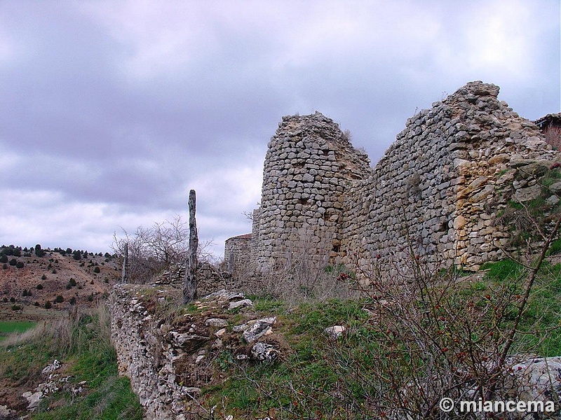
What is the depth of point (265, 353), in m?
4.539
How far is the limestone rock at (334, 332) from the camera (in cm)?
442.2
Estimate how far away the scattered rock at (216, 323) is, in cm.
555.9
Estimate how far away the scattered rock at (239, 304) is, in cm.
613.7
